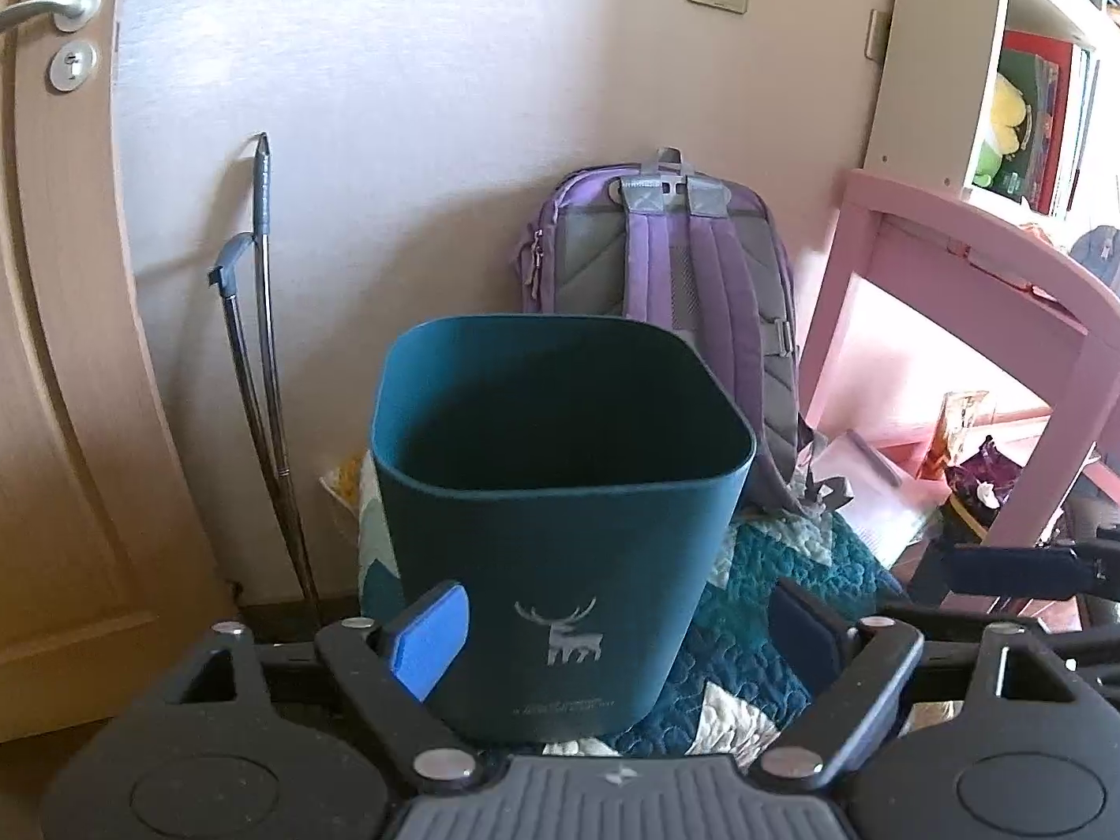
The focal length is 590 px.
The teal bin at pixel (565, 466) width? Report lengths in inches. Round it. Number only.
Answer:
7
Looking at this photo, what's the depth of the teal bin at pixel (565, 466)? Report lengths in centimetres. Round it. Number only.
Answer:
53
